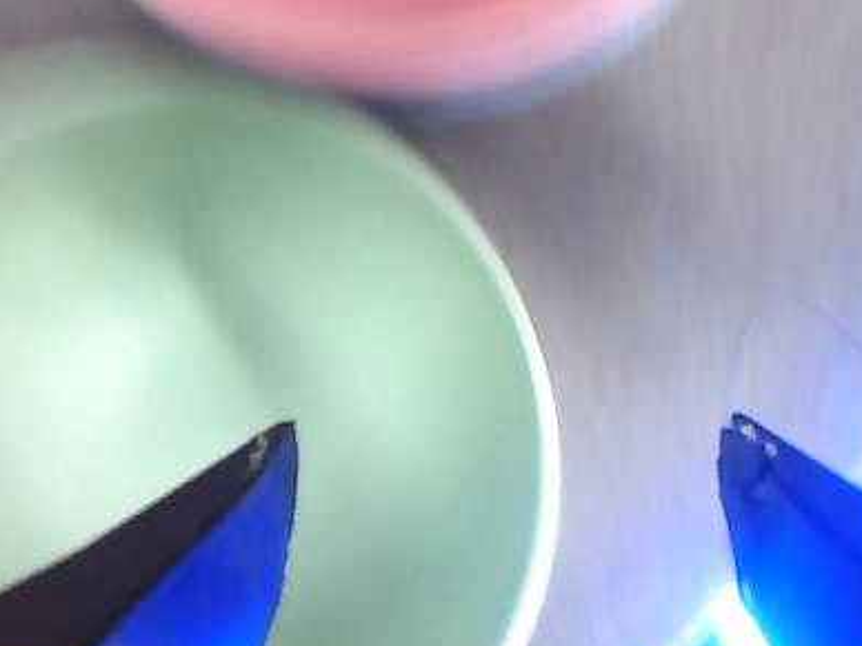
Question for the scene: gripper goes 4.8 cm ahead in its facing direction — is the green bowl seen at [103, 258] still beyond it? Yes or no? yes
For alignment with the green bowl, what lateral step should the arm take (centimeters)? 10 left
